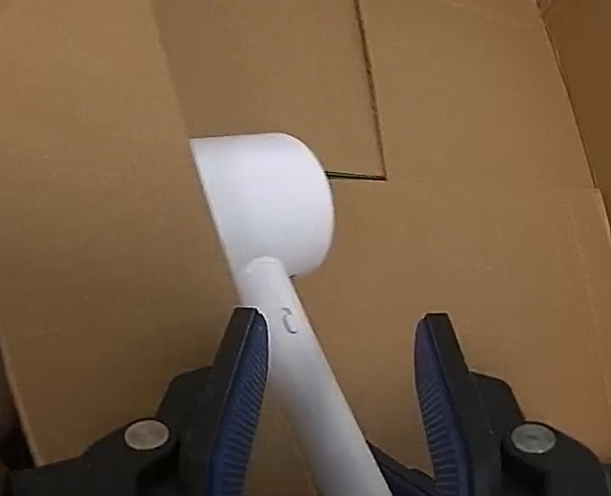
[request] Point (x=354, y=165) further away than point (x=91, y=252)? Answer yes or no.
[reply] Yes.
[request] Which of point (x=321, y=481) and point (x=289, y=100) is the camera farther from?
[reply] point (x=289, y=100)
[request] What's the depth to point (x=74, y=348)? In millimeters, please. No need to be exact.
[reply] 128
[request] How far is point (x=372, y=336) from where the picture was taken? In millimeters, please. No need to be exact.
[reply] 256
